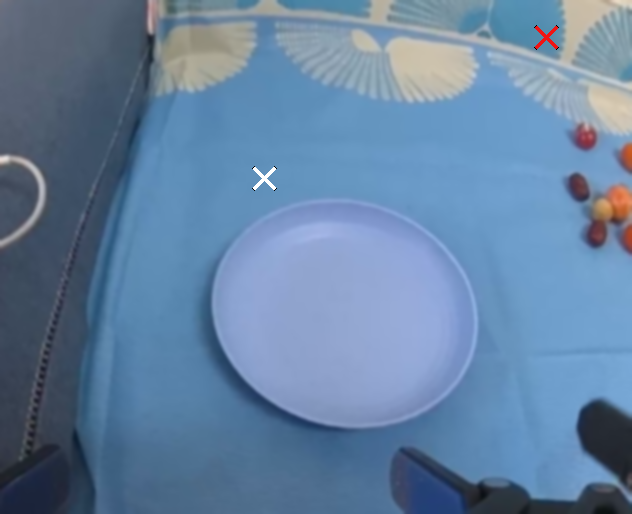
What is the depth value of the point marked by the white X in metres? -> About 0.470 m.
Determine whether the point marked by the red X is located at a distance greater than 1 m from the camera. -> No.
